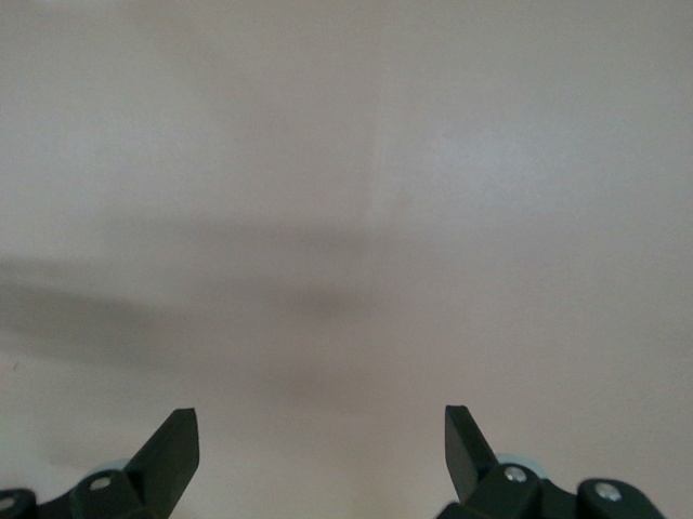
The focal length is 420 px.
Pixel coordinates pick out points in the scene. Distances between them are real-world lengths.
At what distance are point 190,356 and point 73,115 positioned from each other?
413 mm

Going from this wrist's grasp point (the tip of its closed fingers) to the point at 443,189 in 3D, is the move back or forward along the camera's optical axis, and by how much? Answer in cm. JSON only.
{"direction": "forward", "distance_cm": 40.9}

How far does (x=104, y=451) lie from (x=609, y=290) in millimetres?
847

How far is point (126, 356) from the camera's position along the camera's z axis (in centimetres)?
68.7

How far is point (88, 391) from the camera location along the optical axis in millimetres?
709

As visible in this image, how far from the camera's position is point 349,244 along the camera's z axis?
60.3 cm

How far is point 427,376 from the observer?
0.62m

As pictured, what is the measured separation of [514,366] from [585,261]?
0.17 metres

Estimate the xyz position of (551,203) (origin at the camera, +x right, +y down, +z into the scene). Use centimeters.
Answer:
(26.9, -7.7, 55.5)

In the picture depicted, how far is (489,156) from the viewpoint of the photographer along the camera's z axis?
21.93 inches

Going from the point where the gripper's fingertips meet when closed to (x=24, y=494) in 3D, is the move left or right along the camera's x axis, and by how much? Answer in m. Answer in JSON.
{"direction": "left", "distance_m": 0.068}

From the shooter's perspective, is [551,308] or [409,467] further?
[409,467]

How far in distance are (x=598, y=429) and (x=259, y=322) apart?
0.52 m

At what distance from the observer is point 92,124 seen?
2.075ft

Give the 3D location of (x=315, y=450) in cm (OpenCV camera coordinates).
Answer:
(-5.4, 30.1, 66.3)

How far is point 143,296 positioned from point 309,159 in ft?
1.14

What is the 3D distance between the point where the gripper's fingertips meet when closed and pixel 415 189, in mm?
455

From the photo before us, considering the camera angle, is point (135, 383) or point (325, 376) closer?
point (325, 376)

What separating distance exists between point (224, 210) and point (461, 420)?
55.2 cm

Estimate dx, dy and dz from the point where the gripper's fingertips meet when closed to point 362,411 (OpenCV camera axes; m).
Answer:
(0.031, 0.171, 0.477)

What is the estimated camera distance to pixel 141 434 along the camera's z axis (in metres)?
0.71

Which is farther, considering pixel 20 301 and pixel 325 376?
pixel 20 301

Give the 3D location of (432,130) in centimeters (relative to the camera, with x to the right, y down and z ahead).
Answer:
(11.2, -17.6, 56.2)

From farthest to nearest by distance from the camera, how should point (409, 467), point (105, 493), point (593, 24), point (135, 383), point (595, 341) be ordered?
point (135, 383)
point (409, 467)
point (595, 341)
point (593, 24)
point (105, 493)

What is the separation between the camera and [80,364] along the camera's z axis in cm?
70.3

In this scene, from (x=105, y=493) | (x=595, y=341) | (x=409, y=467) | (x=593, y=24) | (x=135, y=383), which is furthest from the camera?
(x=135, y=383)

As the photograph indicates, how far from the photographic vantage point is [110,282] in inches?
26.37
